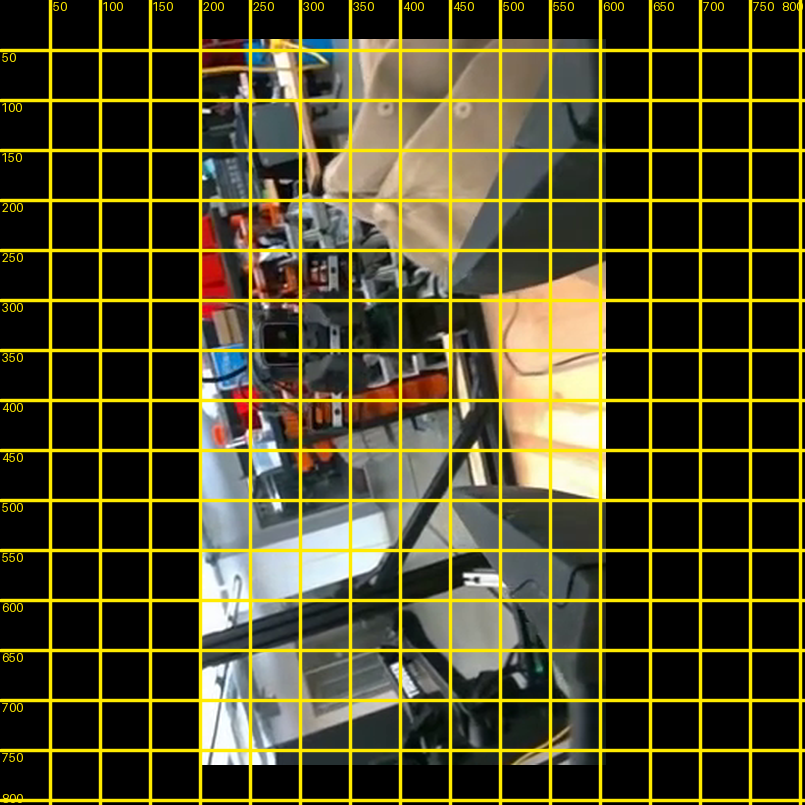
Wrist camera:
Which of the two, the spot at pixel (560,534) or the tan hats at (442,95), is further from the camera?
the tan hats at (442,95)
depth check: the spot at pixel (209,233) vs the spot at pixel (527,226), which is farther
the spot at pixel (209,233)
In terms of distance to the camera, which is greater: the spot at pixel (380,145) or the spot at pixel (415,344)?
the spot at pixel (415,344)
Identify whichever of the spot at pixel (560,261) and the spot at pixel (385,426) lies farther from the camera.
the spot at pixel (385,426)
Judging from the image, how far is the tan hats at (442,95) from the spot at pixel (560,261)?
0.222 m
